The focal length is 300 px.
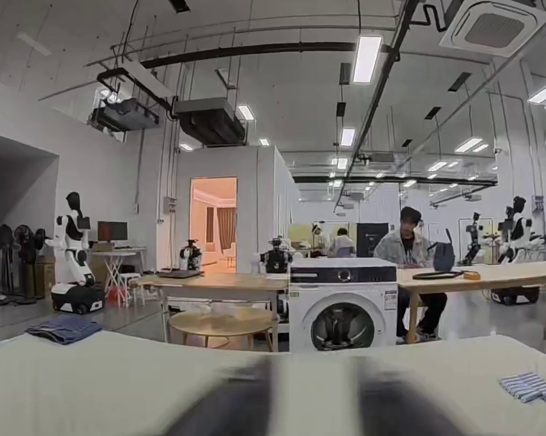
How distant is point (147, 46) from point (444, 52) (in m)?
6.70

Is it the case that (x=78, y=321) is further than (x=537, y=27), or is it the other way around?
(x=537, y=27)

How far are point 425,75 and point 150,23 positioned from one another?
6673 mm

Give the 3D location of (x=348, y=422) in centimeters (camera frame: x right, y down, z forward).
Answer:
(15.8, 46.5, 57.2)

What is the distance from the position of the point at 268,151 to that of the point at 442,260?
17.702ft

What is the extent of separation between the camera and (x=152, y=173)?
247.87 inches

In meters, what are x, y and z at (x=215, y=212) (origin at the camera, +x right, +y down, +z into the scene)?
(-1.353, -0.127, 7.015)

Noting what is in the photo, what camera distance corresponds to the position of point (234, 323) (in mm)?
1923

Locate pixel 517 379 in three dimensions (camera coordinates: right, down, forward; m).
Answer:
(0.671, 0.458, 0.576)

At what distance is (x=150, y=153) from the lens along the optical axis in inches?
249.31

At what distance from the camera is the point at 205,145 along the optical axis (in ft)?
23.21

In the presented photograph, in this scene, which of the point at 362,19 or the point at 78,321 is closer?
the point at 78,321

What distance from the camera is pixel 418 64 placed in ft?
20.57

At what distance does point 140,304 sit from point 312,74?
6573 millimetres

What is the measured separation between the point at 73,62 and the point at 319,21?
5.88 m

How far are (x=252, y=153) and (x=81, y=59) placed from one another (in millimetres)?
5006

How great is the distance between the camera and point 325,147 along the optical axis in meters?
9.30

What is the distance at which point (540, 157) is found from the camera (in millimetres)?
4849

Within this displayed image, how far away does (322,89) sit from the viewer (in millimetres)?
7950

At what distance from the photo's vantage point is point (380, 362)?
893mm

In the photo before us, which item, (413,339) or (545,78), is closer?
(413,339)

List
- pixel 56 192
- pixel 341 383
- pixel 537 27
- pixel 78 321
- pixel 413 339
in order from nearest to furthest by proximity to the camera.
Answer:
pixel 341 383 → pixel 78 321 → pixel 413 339 → pixel 537 27 → pixel 56 192

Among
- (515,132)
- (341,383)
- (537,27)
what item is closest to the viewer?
(341,383)
